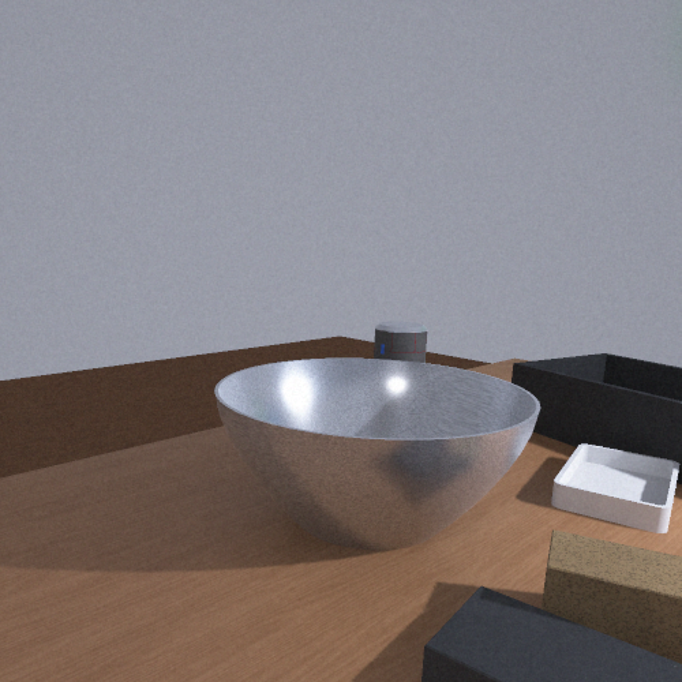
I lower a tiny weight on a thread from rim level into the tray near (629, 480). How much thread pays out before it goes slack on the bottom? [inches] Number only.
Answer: 0.7
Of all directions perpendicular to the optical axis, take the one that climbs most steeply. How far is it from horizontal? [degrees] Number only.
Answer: 81
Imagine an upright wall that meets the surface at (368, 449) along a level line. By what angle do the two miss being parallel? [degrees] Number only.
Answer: 10
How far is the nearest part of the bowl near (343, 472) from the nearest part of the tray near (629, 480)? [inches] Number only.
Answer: 2.7
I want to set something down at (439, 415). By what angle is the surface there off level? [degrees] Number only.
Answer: 61
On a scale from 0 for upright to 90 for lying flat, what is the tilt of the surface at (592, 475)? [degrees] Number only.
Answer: 90
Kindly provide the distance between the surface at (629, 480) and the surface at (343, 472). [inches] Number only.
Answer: 13.5
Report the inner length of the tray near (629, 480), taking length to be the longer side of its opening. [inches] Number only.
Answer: 4.7
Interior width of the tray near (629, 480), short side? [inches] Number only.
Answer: 3.1
